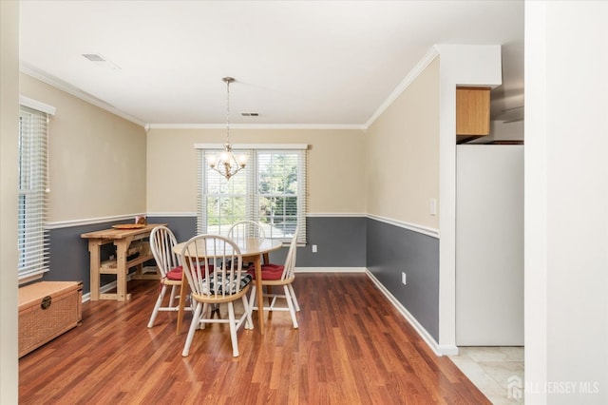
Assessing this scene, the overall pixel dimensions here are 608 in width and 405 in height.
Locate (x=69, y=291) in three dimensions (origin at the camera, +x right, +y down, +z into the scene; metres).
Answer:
(-2.11, 0.80, 2.81)

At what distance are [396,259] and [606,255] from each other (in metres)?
2.41

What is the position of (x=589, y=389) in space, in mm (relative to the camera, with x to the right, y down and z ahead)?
(983, 643, 1070)

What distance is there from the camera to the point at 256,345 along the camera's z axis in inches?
99.1

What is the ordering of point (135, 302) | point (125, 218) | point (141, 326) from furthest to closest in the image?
point (125, 218)
point (135, 302)
point (141, 326)

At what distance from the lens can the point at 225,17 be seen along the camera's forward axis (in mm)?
2062

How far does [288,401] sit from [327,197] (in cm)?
355

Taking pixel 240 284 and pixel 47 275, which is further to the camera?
pixel 47 275

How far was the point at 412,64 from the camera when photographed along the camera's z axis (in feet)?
9.10

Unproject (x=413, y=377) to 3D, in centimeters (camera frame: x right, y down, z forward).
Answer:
(73, 117, 207)

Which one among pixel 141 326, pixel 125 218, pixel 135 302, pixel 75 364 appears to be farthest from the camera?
pixel 125 218

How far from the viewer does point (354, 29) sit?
2.20 m

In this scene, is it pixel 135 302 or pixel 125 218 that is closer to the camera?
pixel 135 302

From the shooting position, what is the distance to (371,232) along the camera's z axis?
15.3 ft

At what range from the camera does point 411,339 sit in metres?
2.63

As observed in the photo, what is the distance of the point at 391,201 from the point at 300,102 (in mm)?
1646

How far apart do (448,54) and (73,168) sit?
3.98 metres

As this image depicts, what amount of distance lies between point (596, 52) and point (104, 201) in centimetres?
473

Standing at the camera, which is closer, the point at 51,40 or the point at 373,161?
the point at 51,40

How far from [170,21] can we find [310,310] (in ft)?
9.30

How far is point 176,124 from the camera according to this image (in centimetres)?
506

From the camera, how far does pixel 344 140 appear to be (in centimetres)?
508

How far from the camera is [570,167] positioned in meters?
1.06
